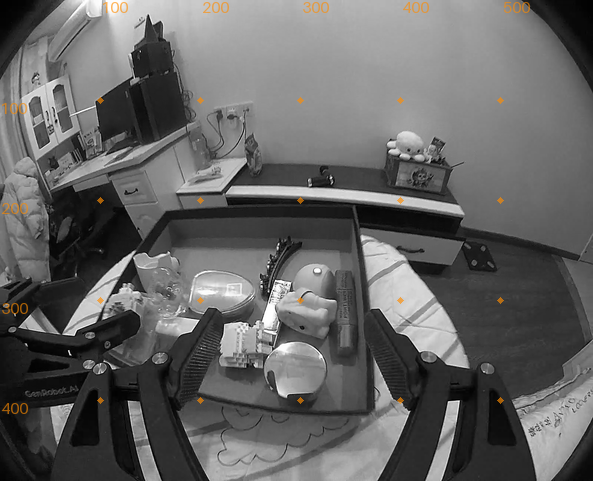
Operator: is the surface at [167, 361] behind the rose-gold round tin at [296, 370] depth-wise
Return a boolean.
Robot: False
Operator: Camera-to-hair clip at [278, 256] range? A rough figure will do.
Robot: 289 millimeters
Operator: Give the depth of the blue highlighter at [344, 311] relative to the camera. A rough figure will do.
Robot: 221 millimeters
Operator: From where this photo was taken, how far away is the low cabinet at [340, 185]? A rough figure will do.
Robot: 1046 millimeters
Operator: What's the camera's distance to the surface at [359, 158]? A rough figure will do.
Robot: 1169 millimeters
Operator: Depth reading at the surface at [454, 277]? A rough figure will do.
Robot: 1076 millimeters
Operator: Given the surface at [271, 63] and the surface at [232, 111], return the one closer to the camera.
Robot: The surface at [271, 63]
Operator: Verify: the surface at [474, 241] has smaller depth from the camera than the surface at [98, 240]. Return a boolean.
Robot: True
